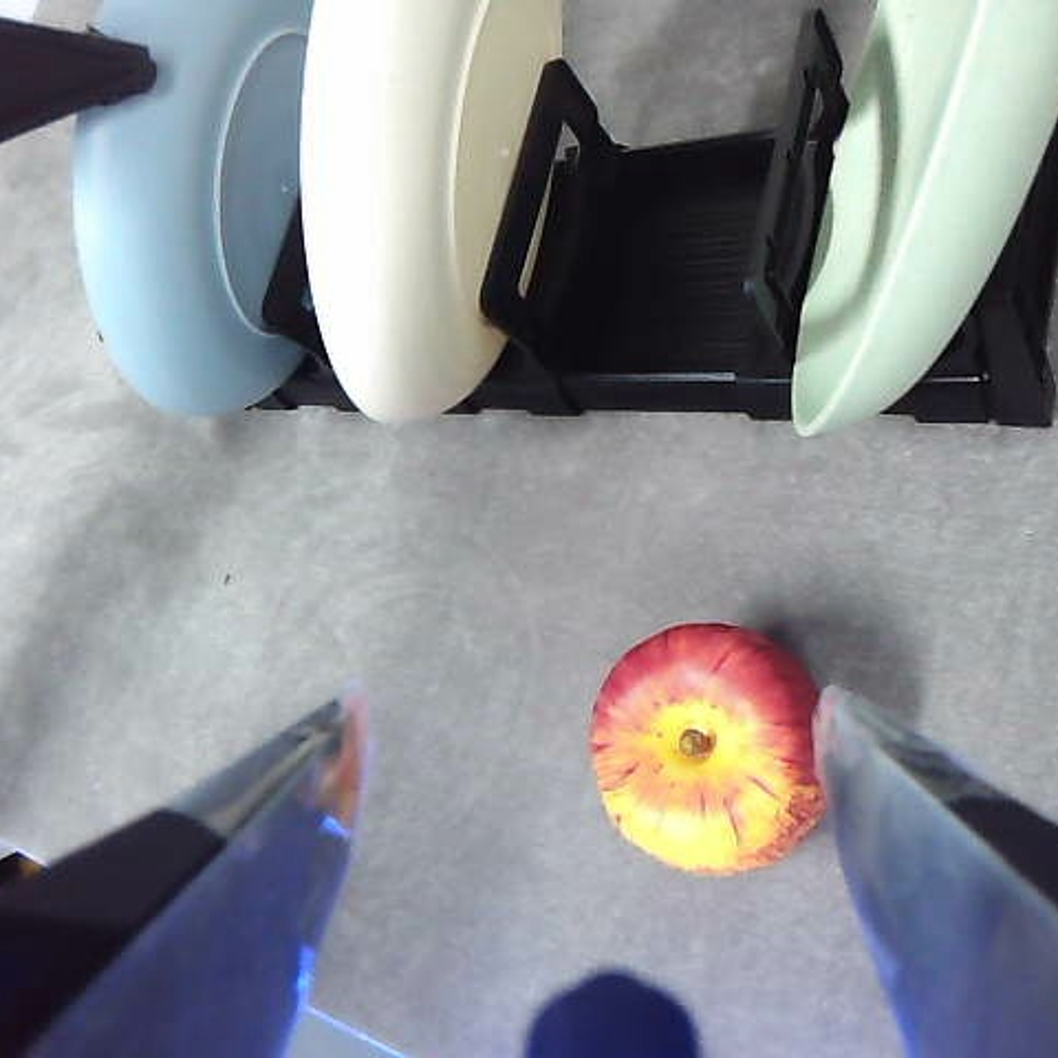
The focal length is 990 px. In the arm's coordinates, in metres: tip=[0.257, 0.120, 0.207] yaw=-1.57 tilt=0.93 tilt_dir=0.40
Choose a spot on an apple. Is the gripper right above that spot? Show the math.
Apple: at (691, 693)
Spot straight below the gripper: (905, 886)
Offset right in the picture ≈ -0.039 m
Offset up in the picture ≈ 0.045 m
Picture right, in the arm's axes = (cos(yaw), sin(yaw)) = (cos(-1.57), sin(-1.57)) = (0.001, -1.000)
Picture up, in the arm's axes = (-sin(yaw), cos(yaw)) = (1.000, 0.001)
Move = offset right * picture right + offset up * picture up = -0.039 * (0.001, -1.000) + 0.045 * (1.000, 0.001) = (0.045, 0.039) m
Target = tip + move = (0.257, 0.120) + (0.045, 0.039) = (0.302, 0.159) m
Length of the move = sqrt(0.045^2 + 0.039^2) = 0.060 m
Lined up (within 0.02 m)? 0.060 >= 0.02, so no
